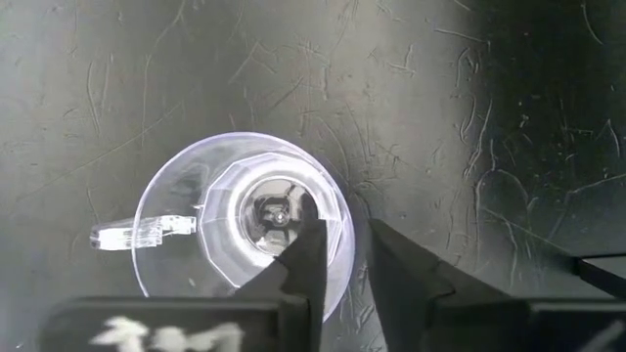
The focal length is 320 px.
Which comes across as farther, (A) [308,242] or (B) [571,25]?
(B) [571,25]

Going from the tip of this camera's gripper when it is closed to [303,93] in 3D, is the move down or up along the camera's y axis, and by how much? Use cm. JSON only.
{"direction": "up", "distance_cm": 6.7}

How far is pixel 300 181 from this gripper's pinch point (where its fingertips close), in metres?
0.07

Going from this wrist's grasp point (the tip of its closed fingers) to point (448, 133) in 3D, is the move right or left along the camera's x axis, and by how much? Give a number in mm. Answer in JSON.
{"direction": "right", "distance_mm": 66}

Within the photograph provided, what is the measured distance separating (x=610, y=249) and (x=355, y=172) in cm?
14.7

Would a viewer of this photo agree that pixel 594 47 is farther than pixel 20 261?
No

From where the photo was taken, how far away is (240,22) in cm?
18.8

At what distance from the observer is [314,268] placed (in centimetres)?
7.0

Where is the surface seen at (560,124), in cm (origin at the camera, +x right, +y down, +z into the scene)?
(13.9, -2.9, 17.6)

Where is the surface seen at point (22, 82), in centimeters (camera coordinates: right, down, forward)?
(-18.4, -5.9, 19.7)

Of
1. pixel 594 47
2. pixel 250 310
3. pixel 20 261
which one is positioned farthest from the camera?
pixel 20 261

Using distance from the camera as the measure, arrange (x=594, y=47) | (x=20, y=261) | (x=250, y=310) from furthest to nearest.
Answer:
(x=20, y=261), (x=594, y=47), (x=250, y=310)

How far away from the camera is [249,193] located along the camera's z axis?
166mm

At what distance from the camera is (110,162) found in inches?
7.61

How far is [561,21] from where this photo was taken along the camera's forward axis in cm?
17.6

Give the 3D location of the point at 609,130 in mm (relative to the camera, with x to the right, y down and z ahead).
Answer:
(164, -26, 174)

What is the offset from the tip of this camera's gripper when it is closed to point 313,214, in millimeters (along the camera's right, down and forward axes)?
(-11, 2, 60)

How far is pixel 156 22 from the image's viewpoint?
192 mm

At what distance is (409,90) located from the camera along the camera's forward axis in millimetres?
182

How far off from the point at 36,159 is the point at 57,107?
0.04 m

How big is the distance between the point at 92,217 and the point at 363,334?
17.9 centimetres

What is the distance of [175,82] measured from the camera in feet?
0.63

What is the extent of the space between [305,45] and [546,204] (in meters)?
0.17

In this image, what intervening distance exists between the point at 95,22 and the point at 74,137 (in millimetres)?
72

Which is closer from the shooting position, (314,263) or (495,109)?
(314,263)

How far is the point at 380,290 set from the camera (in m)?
0.09

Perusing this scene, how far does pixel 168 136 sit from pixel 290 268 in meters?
0.15
